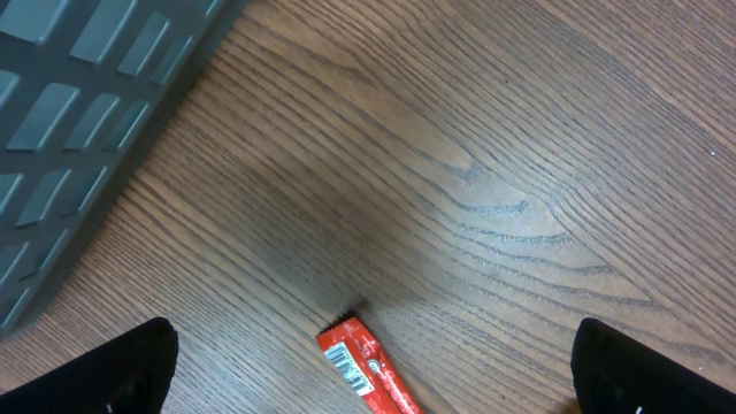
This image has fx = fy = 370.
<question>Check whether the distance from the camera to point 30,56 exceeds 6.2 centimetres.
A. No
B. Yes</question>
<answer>B.</answer>
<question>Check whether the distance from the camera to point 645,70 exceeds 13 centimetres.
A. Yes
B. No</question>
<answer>A.</answer>
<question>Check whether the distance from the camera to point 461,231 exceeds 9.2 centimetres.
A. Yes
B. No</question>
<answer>A.</answer>
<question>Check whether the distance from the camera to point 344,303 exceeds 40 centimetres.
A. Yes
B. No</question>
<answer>B.</answer>
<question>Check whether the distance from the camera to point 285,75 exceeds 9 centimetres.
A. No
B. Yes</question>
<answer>B.</answer>
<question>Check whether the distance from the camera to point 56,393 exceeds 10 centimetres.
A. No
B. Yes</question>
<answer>A.</answer>
